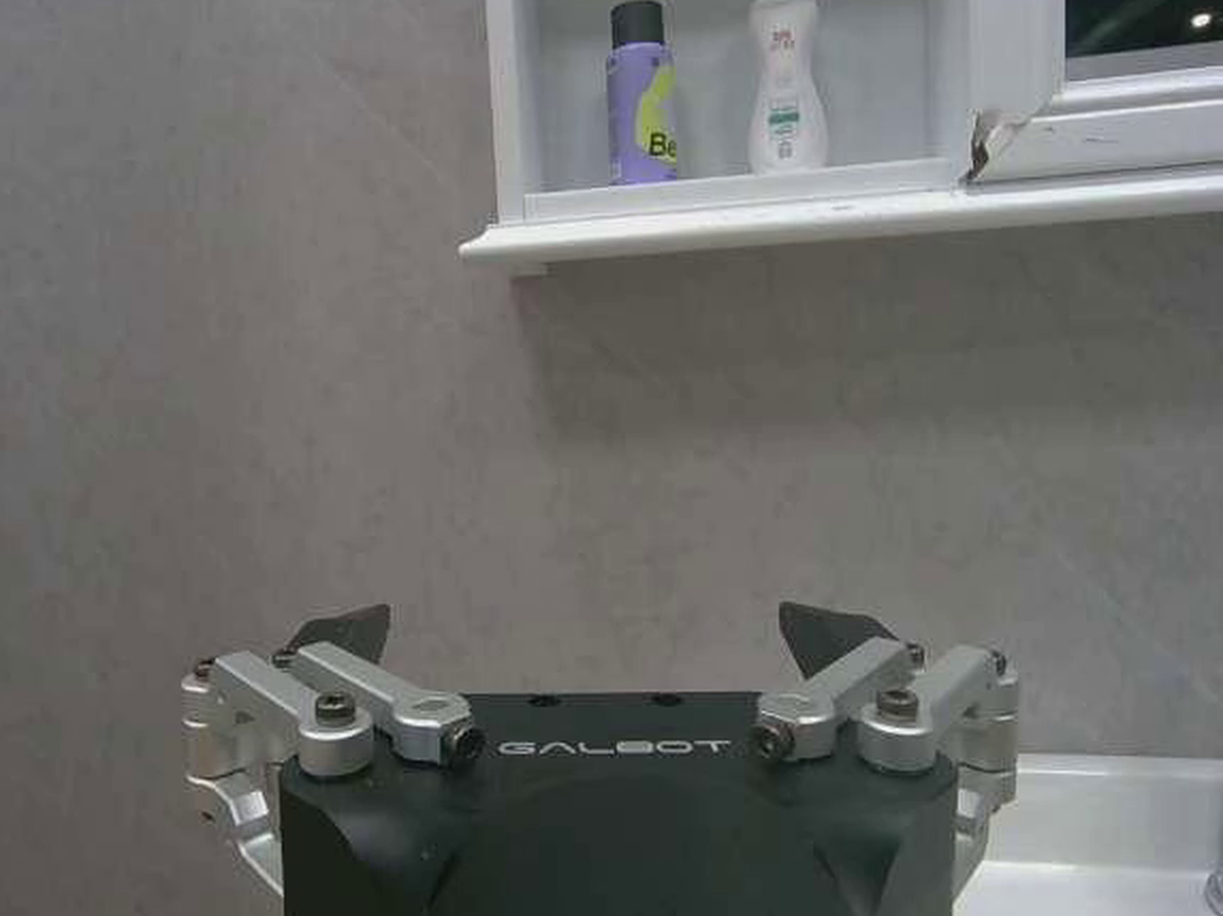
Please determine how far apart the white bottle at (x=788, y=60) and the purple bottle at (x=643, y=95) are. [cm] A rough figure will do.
9
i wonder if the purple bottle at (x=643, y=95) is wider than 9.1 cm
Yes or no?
no
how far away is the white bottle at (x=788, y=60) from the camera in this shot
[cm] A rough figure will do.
50
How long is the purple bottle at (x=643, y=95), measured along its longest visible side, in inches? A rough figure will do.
4
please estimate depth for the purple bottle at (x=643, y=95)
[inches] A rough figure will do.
20
